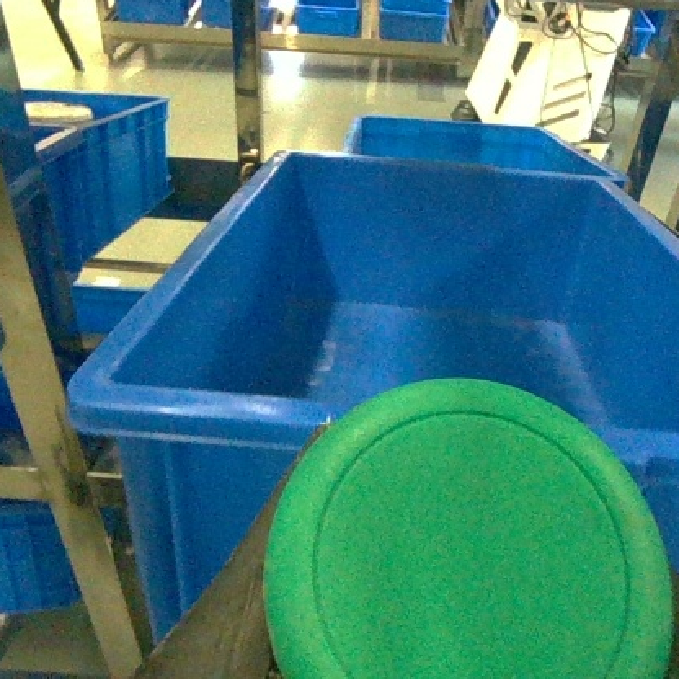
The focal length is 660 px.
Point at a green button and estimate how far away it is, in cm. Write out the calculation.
Location: (470, 541)
Edge pixels: (270, 528), (658, 528)
Apparent span = 658 − 270 = 388 px
Actual span ≈ 4.0 cm
Distance from the camera = focal length × actual span ÷ apparent span = 660 × 4.0 ÷ 388 = 6.8 cm
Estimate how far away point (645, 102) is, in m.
1.039
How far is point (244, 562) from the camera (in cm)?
7.2
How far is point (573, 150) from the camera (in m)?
0.952
